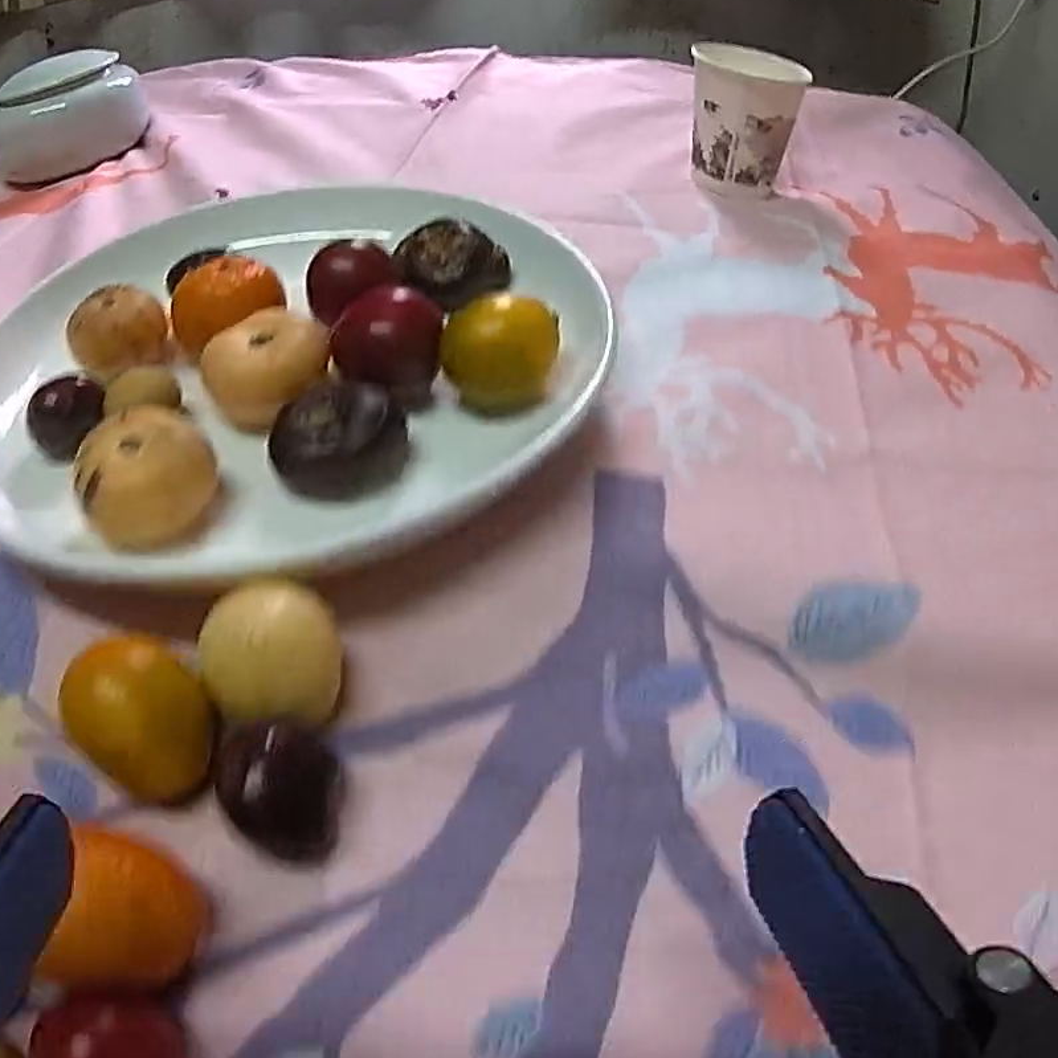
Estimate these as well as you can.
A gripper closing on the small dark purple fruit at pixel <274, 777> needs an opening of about 29 millimeters.
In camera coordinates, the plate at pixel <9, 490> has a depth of 266 millimeters.
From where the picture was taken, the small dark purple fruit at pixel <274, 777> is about 176 millimeters away.
